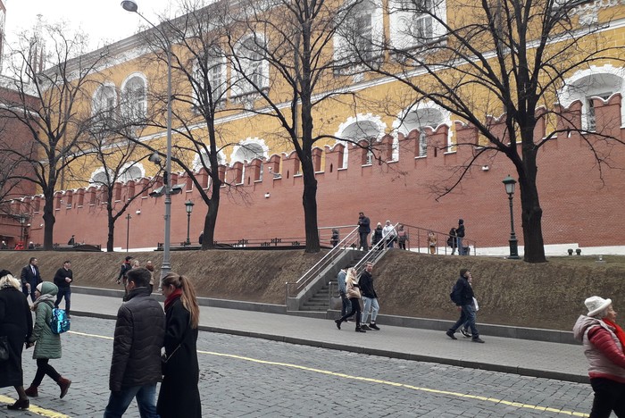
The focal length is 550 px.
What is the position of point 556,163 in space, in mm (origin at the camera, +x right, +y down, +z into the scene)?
(9732, -1832, 21875)

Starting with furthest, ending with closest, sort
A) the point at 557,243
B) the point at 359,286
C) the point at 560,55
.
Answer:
the point at 557,243 → the point at 560,55 → the point at 359,286

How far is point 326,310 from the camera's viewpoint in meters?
17.5

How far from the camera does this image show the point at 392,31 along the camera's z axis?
104ft

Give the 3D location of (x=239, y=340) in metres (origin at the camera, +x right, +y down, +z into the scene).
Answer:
(-1.58, 2.87, 11.95)

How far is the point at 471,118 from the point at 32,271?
13.4 meters

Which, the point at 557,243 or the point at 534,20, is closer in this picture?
the point at 557,243

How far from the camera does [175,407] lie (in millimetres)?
4215

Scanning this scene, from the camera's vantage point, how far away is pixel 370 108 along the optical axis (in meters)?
30.5

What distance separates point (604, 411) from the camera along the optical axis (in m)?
4.91

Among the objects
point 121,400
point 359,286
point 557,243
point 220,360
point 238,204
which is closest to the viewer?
point 121,400

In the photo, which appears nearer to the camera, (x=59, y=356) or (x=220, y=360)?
(x=59, y=356)

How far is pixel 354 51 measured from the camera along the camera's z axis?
1675 cm

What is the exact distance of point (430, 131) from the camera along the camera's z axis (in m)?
25.4

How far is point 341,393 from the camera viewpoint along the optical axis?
23.6ft

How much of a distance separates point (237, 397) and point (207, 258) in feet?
56.4

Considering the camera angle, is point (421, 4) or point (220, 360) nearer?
point (220, 360)

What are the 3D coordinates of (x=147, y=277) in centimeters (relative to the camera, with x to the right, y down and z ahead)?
(-143, 59, 476)

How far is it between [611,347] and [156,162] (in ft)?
55.8

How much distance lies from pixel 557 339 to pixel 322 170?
700 inches

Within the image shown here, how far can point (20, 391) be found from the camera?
6020mm

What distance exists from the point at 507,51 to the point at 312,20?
1092 centimetres

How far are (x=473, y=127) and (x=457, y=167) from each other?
2.05 m
